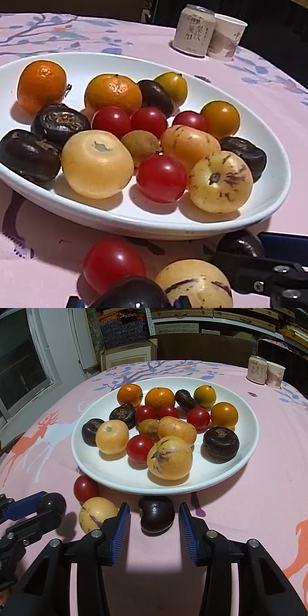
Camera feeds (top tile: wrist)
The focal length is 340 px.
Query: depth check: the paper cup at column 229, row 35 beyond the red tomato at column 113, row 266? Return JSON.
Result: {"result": true}
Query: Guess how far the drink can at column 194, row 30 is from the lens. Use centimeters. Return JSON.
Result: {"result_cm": 58.2}
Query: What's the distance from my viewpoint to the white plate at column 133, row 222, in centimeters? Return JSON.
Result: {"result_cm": 15.6}
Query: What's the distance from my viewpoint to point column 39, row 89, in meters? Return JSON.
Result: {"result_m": 0.249}
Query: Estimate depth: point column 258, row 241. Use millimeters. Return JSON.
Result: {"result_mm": 191}
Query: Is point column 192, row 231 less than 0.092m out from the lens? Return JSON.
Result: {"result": false}
